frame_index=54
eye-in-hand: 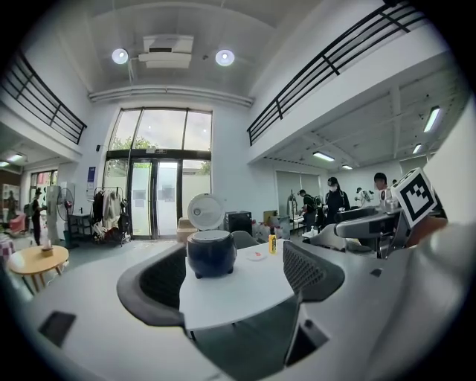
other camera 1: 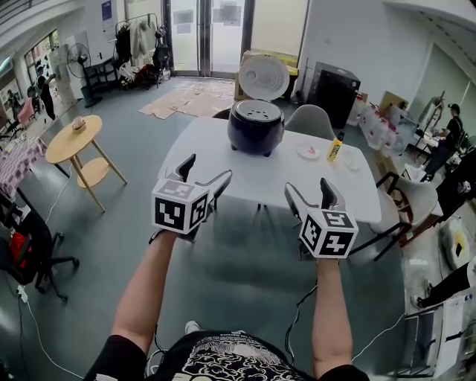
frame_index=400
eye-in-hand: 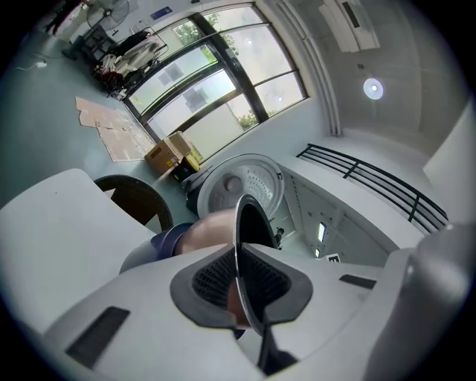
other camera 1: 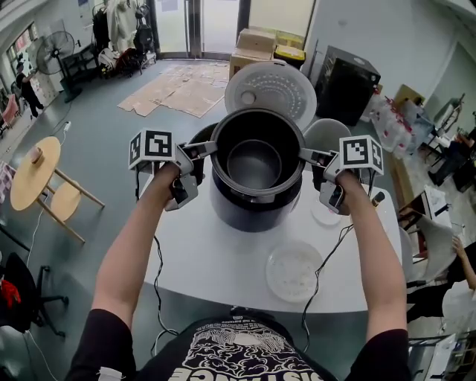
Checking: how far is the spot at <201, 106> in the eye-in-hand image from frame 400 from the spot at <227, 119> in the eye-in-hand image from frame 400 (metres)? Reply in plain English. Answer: The vector from the spot at <201, 106> in the eye-in-hand image from frame 400 to the spot at <227, 119> in the eye-in-hand image from frame 400 has a length of 0.704 m.
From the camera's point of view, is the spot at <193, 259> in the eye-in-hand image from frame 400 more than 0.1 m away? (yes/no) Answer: No
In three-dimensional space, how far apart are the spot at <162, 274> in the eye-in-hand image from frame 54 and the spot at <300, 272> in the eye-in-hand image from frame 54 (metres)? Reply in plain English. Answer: Between the spot at <162, 274> in the eye-in-hand image from frame 54 and the spot at <300, 272> in the eye-in-hand image from frame 54, the distance is 0.086 m.
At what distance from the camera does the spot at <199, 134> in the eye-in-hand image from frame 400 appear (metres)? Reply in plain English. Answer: Seen from the camera, the spot at <199, 134> in the eye-in-hand image from frame 400 lies at a depth of 2.488 m.
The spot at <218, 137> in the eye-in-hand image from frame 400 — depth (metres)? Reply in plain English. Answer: The spot at <218, 137> in the eye-in-hand image from frame 400 sits 2.622 m from the camera.
